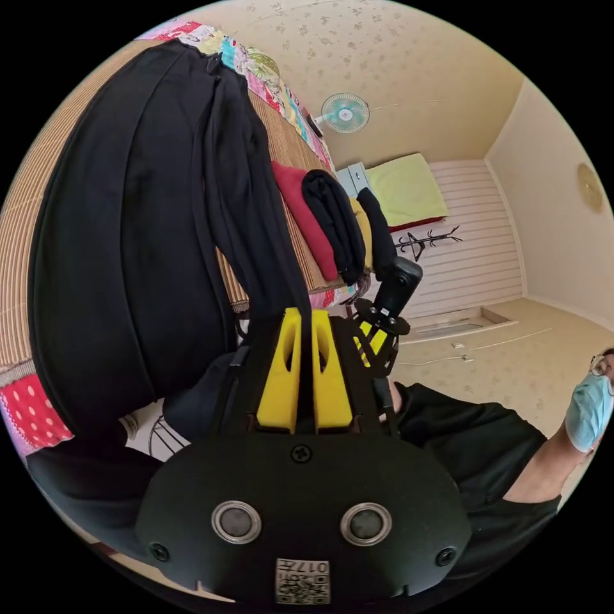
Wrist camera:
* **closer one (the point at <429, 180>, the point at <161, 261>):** The point at <161, 261>
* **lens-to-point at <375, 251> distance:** 0.76m
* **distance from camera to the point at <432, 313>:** 2.44m
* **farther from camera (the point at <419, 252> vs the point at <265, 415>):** The point at <419, 252>
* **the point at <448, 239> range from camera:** 2.04m
